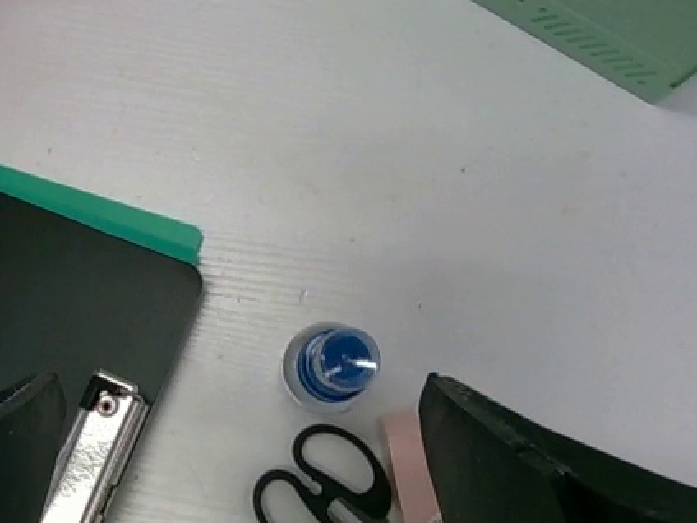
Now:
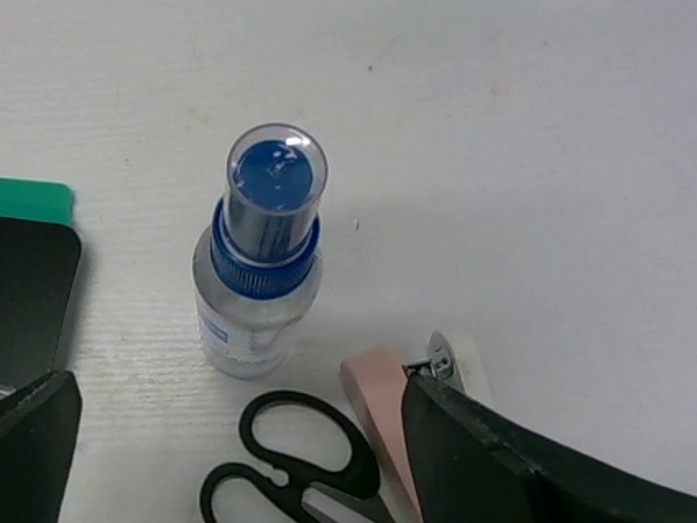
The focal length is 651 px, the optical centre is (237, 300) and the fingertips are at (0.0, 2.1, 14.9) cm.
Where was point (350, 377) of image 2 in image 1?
[383, 428]
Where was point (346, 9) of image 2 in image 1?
[454, 112]
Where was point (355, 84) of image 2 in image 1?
[447, 182]
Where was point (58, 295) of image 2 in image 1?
[178, 320]
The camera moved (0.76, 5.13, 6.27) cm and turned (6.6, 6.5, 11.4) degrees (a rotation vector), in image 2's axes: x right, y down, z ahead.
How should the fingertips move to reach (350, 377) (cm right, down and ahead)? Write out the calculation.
Match in image 1: (383, 428)
Lens distortion: small
Corrected for the turn = (383, 428) rotated by (-6.6, -6.5, -11.4) degrees = (340, 479)
Disparity in y = 479 - 377 = 102 px
Pixels from centre = 479 - 300 = 179 px
Depth = (focal length * move down - pixels from centre * move ahead) / disparity = (651 * 5.13 - 179 * 6.27) / 102 = (3339.63 - 1122.33) / 102 = 2217.3 / 102 = 21.7 cm
Right of the camera = (x - centre x) * depth / focal length = (350 - 237) * 21.7 / 651 = 3.8 cm
Down from the camera = (y - centre y) * depth / focal length = (377 - 300) * 21.7 / 651 = 2.6 cm
Offset = (right, down, depth) - fingertips = (3.8, 2.6, 21.7) - (0.0, 2.1, 14.9) = (3.8, 0.5, 6.8) cm
Would the fingertips close on that exact spot? no
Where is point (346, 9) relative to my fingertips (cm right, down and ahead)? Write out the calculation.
Match in image 1: (454, 112)
Lens distortion: small
Corrected for the turn = (454, 112) rotated by (-6.6, -6.5, -11.4) degrees = (339, 165)
Disparity in y = 165 - 9 = 156 px
Pixels from centre = 165 - 300 = -135 px
Depth = (focal length * move down - pixels from centre * move ahead) / disparity = (651 * 5.13 - (-135) * 6.27) / 156 = (3339.63 - (-846.45)) / 156 = 4186.08 / 156 = 26.8 cm
Right of the camera = (x - centre x) * depth / focal length = (346 - 237) * 26.8 / 651 = 4.5 cm
Down from the camera = (y - centre y) * depth / focal length = (9 - 300) * 26.8 / 651 = -12.0 cm
Offset = (right, down, depth) - fingertips = (4.5, -12.0, 26.8) - (0.0, 2.1, 14.9) = (4.5, -14.1, 11.9) cm
Would the fingertips close on that exact spot? no
